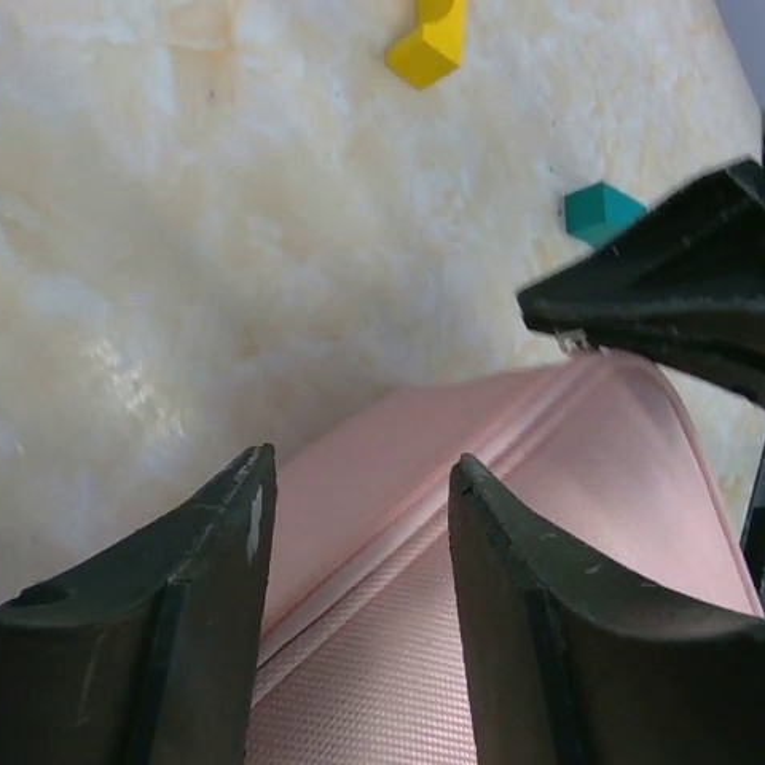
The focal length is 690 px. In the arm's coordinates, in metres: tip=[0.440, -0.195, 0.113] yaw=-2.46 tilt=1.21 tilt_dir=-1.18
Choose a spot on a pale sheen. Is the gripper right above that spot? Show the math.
Pale sheen: at (85, 235)
Where the gripper would land: (177, 498)
Offset right in the image: about -0.039 m
Offset up in the image: about 0.079 m
Image right, in the arm's axes = (cos(yaw), sin(yaw)) = (cos(-2.46), sin(-2.46)) = (-0.777, -0.630)
Image up, in the arm's axes = (-sin(yaw), cos(yaw)) = (0.630, -0.777)
Move = offset right * image right + offset up * image up = -0.039 * (-0.777, -0.630) + 0.079 * (0.630, -0.777) = (0.080, -0.037) m
Target = tip + move = (0.440, -0.195) + (0.080, -0.037) = (0.520, -0.232) m
Length of the move = sqrt(0.080^2 + (-0.037)^2) = 0.088 m
Lined up (within 0.02 m)? 0.088 >= 0.02, so no
